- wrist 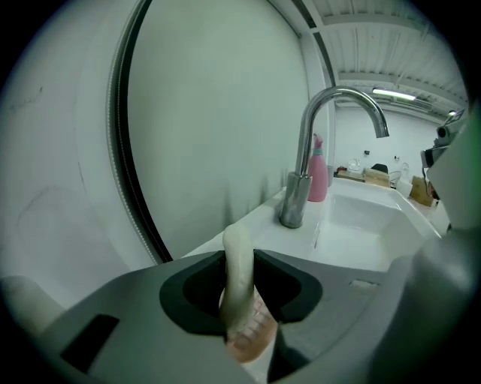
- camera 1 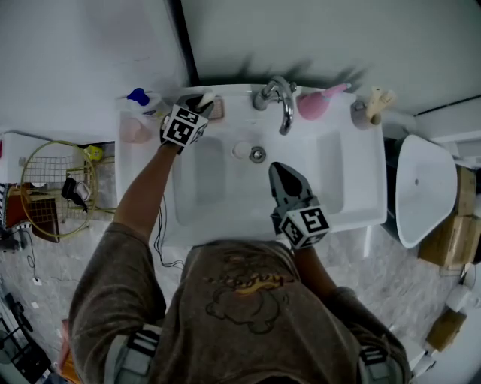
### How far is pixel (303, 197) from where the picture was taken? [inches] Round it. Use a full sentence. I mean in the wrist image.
The picture puts pixel (303, 197) at a depth of 8 in.

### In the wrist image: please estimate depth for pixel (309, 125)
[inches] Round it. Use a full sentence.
Seen from the camera, pixel (309, 125) lies at a depth of 6 in.

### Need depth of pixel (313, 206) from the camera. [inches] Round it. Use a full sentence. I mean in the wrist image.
The depth of pixel (313, 206) is 12 in.

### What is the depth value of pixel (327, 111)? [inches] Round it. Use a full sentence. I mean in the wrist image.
Pixel (327, 111) appears at a camera distance of 38 in.

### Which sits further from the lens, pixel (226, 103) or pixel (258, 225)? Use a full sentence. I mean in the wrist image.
From the camera's viewpoint, the farther of pixel (258, 225) and pixel (226, 103) is pixel (226, 103).

